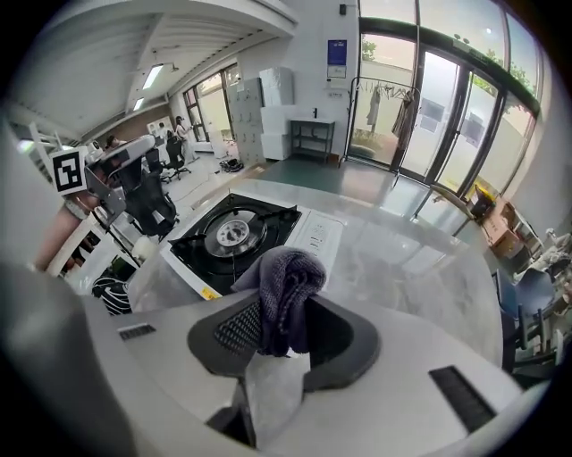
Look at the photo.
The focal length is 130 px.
Prompt: Does the stove near (233, 232) sit beyond the 0.1 meters mark from the camera?
Response: yes

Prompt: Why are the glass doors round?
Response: The glass doors aren't round; they are tall and rectangular.

Prompt: Quick check: how far is the stove near (233, 232) from the spot at (369, 225), in m? Round it.
Response: 0.4 meters

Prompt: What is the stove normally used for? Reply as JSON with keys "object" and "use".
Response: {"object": "stove", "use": "cooking food"}

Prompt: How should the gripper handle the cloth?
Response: Grip a fold firmly and lift.

Prompt: please estimate depth for the spot at (279, 144)
Answer in m. Round it.
Response: 2.2 meters

Prompt: Pick the farther one: the spot at (369, 225) or the spot at (225, 154).
Response: the spot at (225, 154)

